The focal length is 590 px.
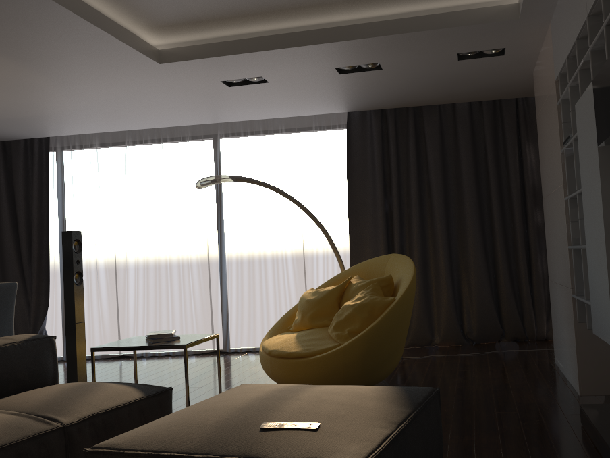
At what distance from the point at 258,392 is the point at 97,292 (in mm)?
5032

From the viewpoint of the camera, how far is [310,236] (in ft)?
22.0

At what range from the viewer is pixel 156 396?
9.96 feet

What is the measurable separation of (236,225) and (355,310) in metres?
3.04

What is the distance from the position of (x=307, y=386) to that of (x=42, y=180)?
17.9 feet

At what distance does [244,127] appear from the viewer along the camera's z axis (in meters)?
6.90

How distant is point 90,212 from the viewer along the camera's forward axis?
7.16 meters

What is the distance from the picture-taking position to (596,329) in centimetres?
304

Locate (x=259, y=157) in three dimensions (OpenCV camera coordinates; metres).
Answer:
(-0.51, -0.80, 6.78)

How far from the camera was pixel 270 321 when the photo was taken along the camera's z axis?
6699 millimetres

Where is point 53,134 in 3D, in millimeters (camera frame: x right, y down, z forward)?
(-2671, -1015, 6655)

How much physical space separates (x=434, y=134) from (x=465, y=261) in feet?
4.45

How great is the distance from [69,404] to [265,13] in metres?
2.72

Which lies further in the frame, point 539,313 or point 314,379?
point 539,313

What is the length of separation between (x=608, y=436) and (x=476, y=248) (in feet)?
11.4

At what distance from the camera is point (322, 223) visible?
6.70 meters

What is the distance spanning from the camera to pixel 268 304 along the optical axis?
22.0 ft

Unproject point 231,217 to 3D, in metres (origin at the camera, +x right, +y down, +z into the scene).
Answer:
(-0.82, -0.13, 6.85)

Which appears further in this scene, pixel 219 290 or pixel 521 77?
pixel 219 290

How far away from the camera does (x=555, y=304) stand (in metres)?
4.61

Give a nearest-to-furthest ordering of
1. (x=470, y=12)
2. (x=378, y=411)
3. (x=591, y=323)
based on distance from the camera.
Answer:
1. (x=378, y=411)
2. (x=591, y=323)
3. (x=470, y=12)

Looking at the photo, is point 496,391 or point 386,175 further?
point 386,175

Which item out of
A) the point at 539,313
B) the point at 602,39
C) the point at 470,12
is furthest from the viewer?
the point at 539,313
